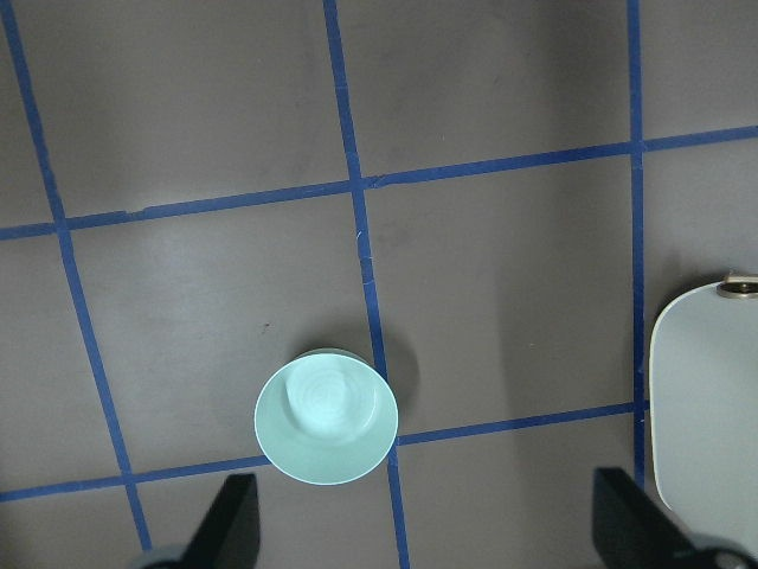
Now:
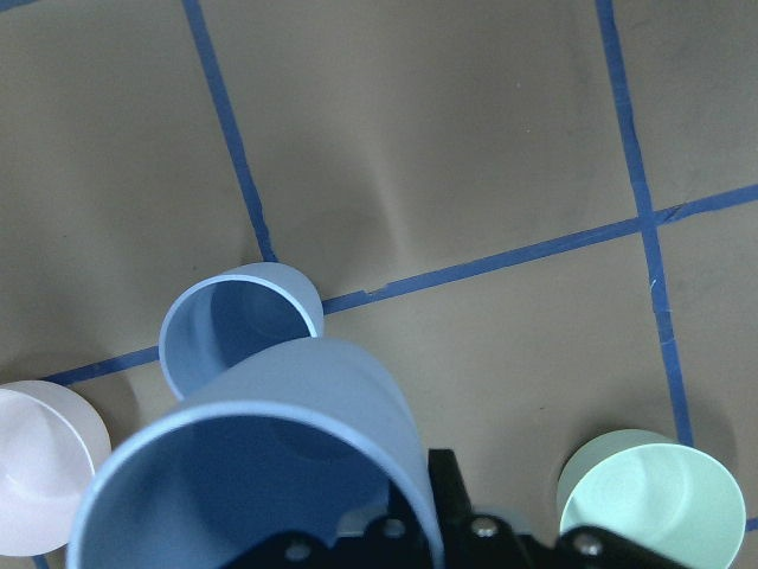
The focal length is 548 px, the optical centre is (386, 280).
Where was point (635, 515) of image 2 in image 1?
[337, 417]
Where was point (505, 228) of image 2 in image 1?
[243, 174]
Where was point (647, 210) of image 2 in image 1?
[356, 175]
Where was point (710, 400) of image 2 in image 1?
[400, 333]
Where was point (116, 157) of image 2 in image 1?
out of view
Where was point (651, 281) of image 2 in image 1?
[358, 232]
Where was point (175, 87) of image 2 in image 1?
out of view
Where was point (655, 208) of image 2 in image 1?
[363, 174]
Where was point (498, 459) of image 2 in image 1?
[230, 361]
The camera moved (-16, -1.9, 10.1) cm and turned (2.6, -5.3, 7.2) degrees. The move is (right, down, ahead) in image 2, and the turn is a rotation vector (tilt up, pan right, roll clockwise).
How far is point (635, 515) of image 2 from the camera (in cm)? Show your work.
In image 1: (337, 417)
Lens distortion: small
Corrected for the turn = (337, 417) rotated by (-2.6, 5.3, -7.2) degrees = (407, 445)
Disparity in x = 407 - 635 = -228 px
Pixels from centre = 407 - 386 = 21 px
Depth = (focal length * move right - pixels from centre * move ahead) / disparity = (548 * (-16) - 21 * 10.1) / (-228) = (-8768 - 212.1) / (-228) = -8980.1 / (-228) = 39.4 cm
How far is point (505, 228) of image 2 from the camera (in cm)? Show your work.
In image 1: (243, 174)
Lens distortion: small
Corrected for the turn = (243, 174) rotated by (-2.6, 5.3, -7.2) degrees = (286, 216)
Disparity in x = 286 - 505 = -219 px
Pixels from centre = 286 - 386 = -100 px
Depth = (focal length * move right - pixels from centre * move ahead) / disparity = (548 * (-16) - (-100) * 10.1) / (-219) = (-8768 - (-1010)) / (-219) = -7758 / (-219) = 35.4 cm
